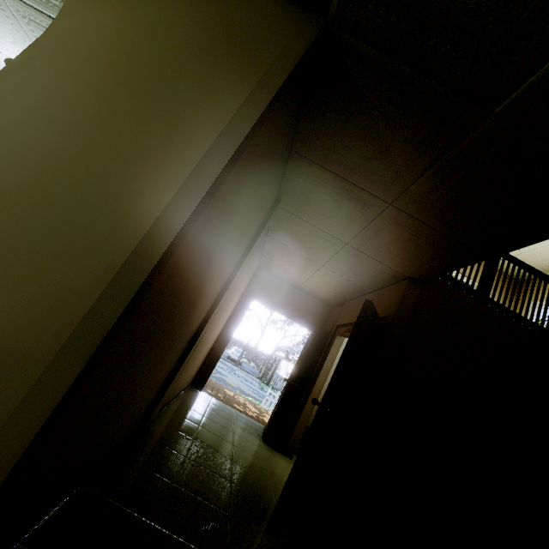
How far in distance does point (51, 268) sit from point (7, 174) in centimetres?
43

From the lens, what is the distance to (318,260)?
4.23 m

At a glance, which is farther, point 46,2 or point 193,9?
point 46,2

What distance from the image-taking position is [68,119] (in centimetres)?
113

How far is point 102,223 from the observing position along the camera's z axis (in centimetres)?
105

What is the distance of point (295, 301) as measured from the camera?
20.0 feet

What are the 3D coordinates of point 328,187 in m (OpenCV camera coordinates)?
(0.52, -0.83, 2.62)

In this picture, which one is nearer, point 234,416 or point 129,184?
point 129,184

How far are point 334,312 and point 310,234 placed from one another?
2656mm

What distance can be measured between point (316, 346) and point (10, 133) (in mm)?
5506

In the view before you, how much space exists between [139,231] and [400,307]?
3.01m

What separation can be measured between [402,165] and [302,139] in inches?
32.0

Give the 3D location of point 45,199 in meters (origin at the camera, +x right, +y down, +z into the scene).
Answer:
(-0.87, -0.28, 1.04)

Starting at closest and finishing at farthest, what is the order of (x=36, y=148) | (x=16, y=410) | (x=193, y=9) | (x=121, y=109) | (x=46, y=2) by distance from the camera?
(x=16, y=410) < (x=36, y=148) < (x=121, y=109) < (x=193, y=9) < (x=46, y=2)

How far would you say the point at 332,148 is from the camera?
2.19 meters

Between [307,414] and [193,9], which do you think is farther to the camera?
[307,414]

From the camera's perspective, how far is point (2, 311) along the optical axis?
931 millimetres

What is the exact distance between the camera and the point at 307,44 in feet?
4.59

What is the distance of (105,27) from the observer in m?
1.26

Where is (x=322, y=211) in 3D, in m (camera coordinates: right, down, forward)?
(0.53, -0.69, 3.02)

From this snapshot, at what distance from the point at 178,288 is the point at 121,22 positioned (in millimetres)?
1281

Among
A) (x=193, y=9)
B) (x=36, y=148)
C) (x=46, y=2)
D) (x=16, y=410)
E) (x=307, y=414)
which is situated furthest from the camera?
(x=307, y=414)

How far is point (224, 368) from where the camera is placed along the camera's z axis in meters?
21.4
